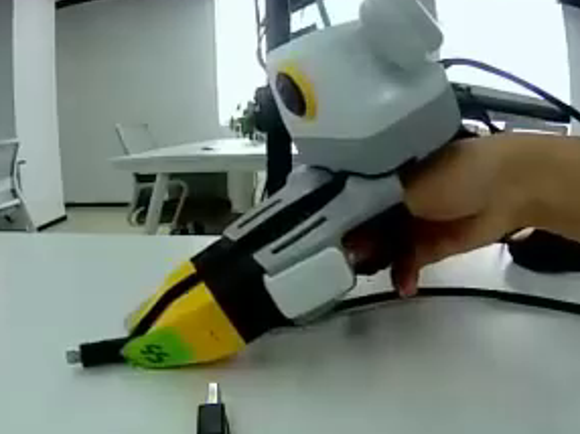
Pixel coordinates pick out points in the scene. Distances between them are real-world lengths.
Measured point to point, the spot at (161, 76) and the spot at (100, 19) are 1.098 meters apart.
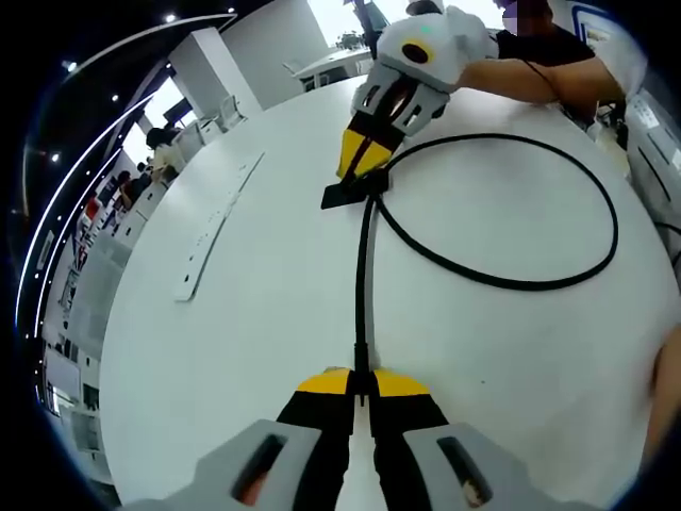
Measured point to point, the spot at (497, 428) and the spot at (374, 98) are 0.269 meters apart.
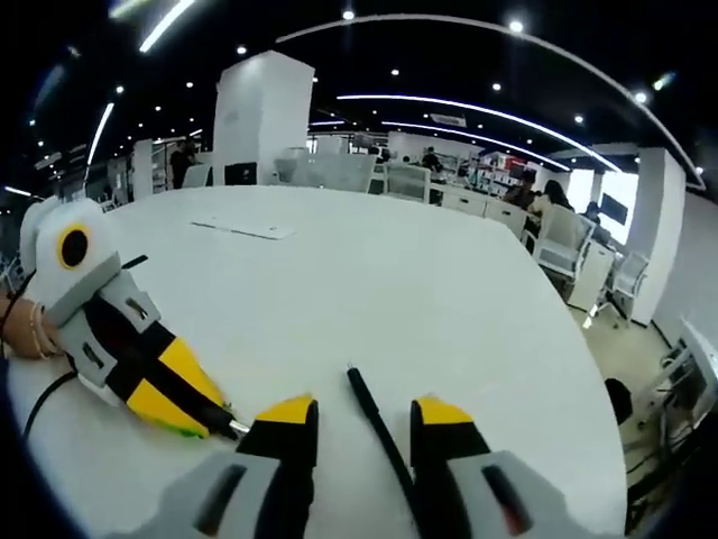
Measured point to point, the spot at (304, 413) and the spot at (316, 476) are 0.037 meters apart.
